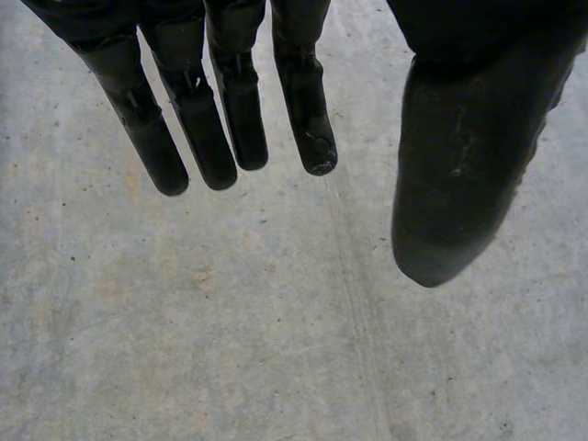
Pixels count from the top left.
### How far is the surface at x=213, y=373 from where the picture was taken?
54.6 cm

### distance camera the surface at x=388, y=410
57.4 cm

### What's nearer the camera in this picture, the surface at x=376, y=39 or the surface at x=364, y=373?
The surface at x=364, y=373

### How far away does the surface at x=367, y=288 sit from the point where this was shot?
62.5 cm

### Give the depth of the surface at x=78, y=128 relative to the camera.
61.8 cm

